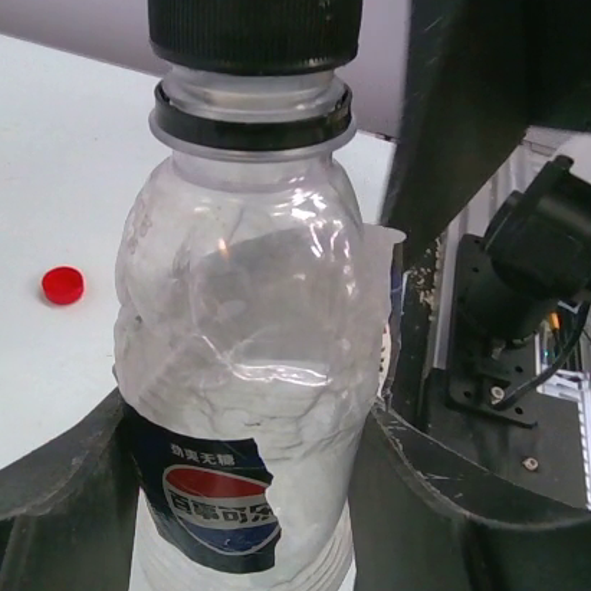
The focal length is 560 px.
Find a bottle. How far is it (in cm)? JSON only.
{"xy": [248, 324], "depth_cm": 8.9}
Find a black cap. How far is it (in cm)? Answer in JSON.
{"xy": [252, 28], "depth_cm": 7.2}
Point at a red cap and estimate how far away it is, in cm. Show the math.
Pixel: (63, 283)
Endpoints: (42, 285), (84, 285)
Span in the image = 84 − 42 = 42 px
Real span ≈ 3.2 cm
Depth = focal length × real span / span in the image = 560 × 3.2 / 42 = 42.7 cm
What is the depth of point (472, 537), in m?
0.063
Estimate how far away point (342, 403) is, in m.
0.100
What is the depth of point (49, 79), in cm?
63.8
